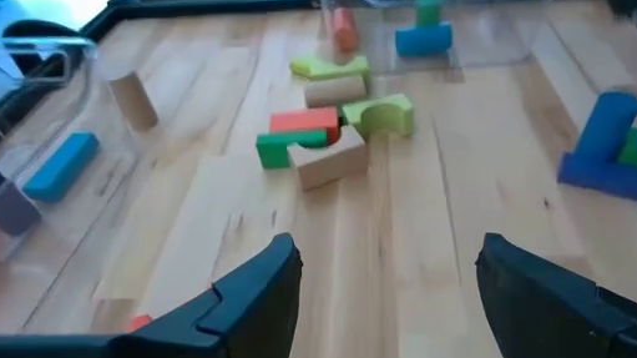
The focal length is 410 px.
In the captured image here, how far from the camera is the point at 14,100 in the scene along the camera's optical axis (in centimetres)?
47.9

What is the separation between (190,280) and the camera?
294mm

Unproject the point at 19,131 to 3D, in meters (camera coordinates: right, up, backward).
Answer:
(-0.319, 0.050, -0.455)

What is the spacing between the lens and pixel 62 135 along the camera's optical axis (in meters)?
0.443

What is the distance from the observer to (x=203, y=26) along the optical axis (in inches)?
23.86

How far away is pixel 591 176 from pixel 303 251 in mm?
230

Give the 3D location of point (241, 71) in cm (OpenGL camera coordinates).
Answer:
(-9.2, 12.9, -49.9)

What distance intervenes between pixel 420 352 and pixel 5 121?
0.484m

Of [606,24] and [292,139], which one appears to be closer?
[292,139]

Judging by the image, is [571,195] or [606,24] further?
[606,24]

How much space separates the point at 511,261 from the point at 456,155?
284 mm

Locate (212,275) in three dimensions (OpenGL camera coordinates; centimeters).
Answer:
(-7.5, -6.9, -29.5)

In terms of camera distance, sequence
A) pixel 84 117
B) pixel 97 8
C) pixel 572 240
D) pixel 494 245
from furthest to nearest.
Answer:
pixel 97 8 → pixel 84 117 → pixel 572 240 → pixel 494 245

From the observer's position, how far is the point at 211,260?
30.4cm

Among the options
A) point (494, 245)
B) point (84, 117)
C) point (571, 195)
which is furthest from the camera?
point (84, 117)

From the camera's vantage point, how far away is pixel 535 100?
0.395 meters

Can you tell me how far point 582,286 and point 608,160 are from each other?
0.298 meters

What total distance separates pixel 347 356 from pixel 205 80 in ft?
1.213

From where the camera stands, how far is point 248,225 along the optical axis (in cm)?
32.4

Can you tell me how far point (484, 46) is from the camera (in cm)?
44.0

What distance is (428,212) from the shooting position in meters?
0.310

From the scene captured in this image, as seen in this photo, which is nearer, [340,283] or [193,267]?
[340,283]

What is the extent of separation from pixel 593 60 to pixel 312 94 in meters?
0.325
